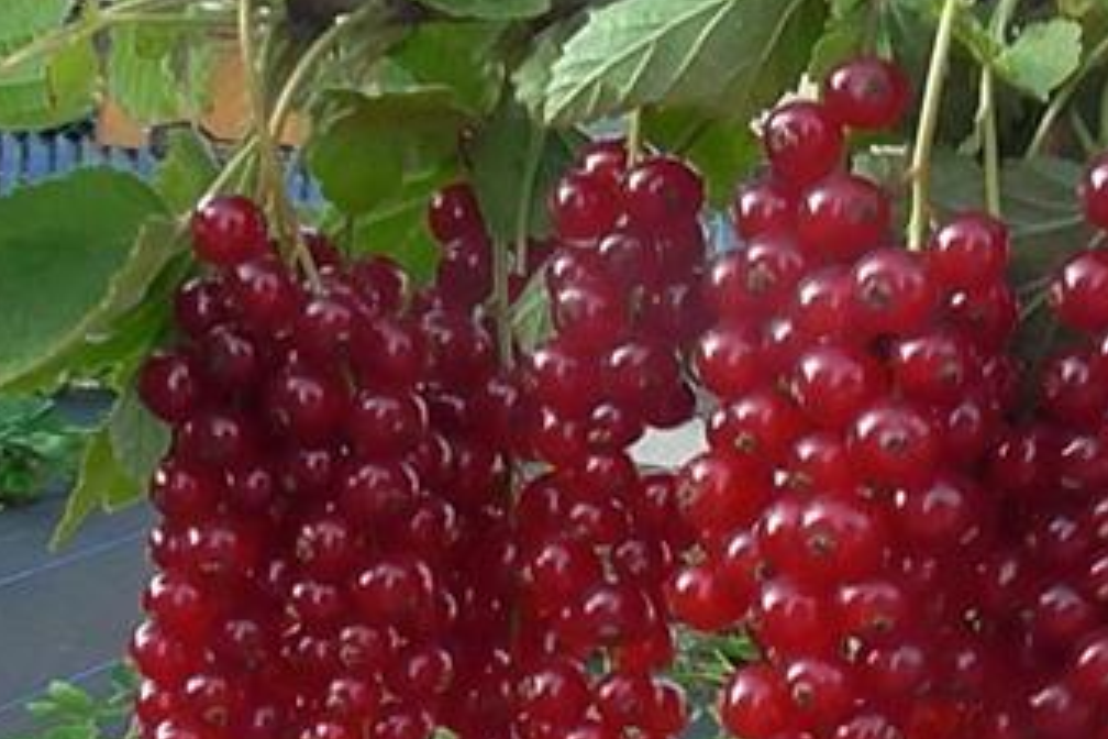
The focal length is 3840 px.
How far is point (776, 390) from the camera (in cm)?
69.7
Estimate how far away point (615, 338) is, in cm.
76.9
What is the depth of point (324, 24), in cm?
83.0
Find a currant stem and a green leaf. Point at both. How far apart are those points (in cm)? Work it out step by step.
Currant stem: at (938, 80), depth ≈ 68.4 cm
Green leaf: at (690, 41), depth ≈ 74.1 cm
Offset across the image ≈ 4.9 cm
Depth offset = 74.1 - 68.4 = 5.7 cm
Straight-line distance = √(offset across the image² + depth offset²) = √(4.9² + 5.7²) = 7.5 cm
